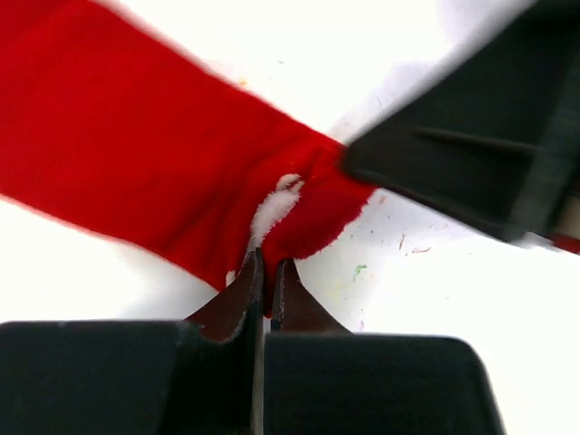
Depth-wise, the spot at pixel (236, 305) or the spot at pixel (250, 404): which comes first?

the spot at pixel (250, 404)

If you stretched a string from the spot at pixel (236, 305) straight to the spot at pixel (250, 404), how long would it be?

~27 millimeters

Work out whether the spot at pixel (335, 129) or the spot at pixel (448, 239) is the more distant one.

the spot at pixel (448, 239)

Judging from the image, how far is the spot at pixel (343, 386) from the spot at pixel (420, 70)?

~209 millimeters

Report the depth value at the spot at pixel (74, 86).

~127 millimeters

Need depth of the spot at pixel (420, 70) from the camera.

~200 millimeters

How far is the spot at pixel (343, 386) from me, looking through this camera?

~30 millimeters

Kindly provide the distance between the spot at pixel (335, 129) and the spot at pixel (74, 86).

~114 millimeters

